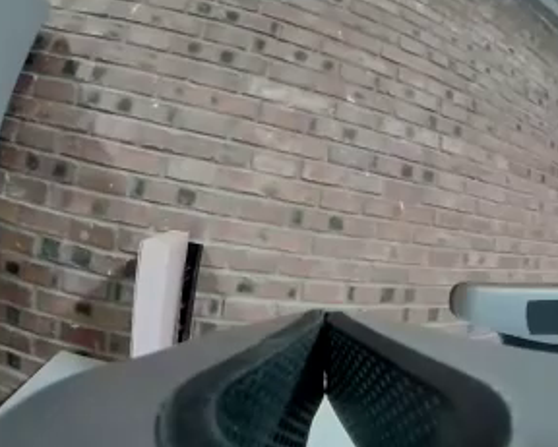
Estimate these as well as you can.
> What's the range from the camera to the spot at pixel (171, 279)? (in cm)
I'd estimate 45.5 centimeters.
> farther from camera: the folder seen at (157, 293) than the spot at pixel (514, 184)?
No.
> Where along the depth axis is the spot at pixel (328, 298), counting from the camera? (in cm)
That's 72.9 centimeters.
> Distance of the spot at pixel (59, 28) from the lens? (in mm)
Looks like 537 millimeters.
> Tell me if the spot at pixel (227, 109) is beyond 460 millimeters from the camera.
Yes.
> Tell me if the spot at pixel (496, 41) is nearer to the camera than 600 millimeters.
No.
